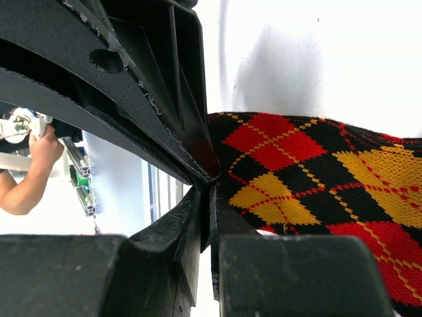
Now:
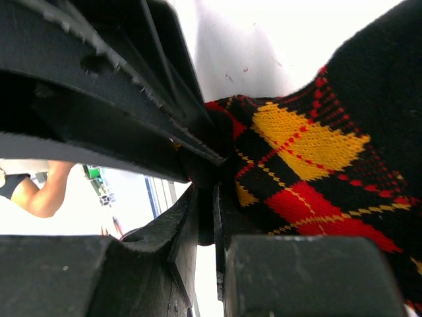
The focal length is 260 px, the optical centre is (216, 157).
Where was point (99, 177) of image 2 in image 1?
[86, 185]
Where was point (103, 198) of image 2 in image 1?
[89, 208]
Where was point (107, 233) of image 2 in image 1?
hidden
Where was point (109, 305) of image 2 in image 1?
on the gripper
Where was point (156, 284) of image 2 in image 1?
on the gripper
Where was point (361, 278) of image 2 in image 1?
on the gripper
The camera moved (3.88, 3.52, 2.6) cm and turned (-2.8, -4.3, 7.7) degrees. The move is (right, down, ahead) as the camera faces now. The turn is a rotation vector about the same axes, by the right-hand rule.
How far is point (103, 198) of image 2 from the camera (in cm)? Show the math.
Match in image 1: (89, 208)
Lens distortion: small
Without the rotation = (89, 208) rotated by (2.8, 4.3, -7.7) degrees = (120, 208)
Parallax in x = 120 - 103 = 17 px
Pixels from centre = 120 - 216 = -96 px
Depth = (focal length * move right - pixels from centre * move ahead) / parallax = (260 * 3.88 - (-96) * 2.6) / 17 = (1008.8 - (-249.6)) / 17 = 1258.4 / 17 = 74.0 cm
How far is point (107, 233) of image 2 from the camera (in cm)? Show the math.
Match in image 1: hidden, so can't triangulate
Depth: about 77.5 cm
